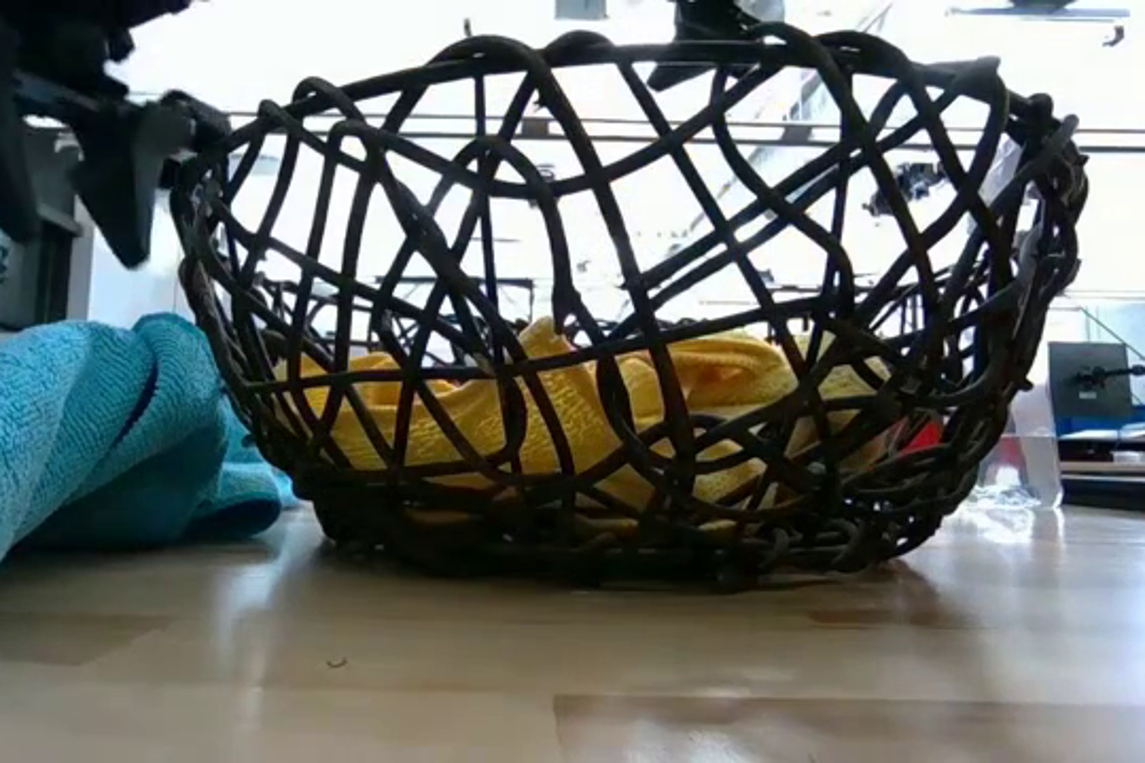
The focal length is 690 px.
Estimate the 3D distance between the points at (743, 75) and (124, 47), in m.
0.364
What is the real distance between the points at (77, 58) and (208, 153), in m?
0.078
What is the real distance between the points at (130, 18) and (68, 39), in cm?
2.7
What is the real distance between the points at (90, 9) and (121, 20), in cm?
1.2
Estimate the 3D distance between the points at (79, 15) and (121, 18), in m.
0.016
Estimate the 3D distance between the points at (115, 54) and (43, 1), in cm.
3.6
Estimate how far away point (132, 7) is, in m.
0.290
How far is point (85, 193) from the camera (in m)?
0.311
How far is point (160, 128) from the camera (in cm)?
31.0
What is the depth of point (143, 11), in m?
0.293
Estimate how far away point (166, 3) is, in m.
0.290
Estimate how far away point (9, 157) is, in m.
0.247
